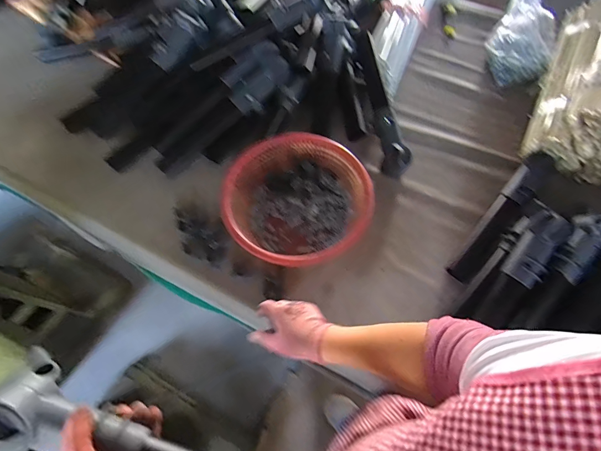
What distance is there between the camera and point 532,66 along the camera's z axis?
37.25 inches

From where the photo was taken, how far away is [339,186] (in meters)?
0.78

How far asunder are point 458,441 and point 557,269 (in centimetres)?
55.8

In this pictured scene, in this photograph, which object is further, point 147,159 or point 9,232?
point 9,232

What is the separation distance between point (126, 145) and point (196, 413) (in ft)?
3.01

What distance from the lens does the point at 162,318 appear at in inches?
57.06

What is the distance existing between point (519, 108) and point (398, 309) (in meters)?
0.69

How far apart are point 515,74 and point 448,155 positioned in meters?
0.38

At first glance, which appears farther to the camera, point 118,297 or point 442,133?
point 118,297

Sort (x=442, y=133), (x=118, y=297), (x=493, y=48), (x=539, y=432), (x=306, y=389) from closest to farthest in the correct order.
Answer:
(x=539, y=432) < (x=442, y=133) < (x=493, y=48) < (x=306, y=389) < (x=118, y=297)

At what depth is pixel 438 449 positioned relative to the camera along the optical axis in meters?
0.23

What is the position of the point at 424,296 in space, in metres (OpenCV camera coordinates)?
(0.259, 0.146, 0.694)

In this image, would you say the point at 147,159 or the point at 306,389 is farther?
the point at 306,389

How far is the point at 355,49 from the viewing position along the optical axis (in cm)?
90.6

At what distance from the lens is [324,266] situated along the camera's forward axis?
73.1cm

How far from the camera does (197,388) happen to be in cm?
136.8

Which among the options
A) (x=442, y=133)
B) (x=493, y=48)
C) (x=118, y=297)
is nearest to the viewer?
(x=442, y=133)

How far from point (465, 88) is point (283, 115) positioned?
564 mm

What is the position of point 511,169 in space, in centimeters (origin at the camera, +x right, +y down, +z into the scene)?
(51.5, -13.6, 78.3)

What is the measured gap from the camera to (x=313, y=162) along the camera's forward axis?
787 mm

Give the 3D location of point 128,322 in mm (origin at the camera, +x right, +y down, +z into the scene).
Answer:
(-658, 373, 1403)

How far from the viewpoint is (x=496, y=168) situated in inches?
31.92

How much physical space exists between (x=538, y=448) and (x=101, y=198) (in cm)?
88.6
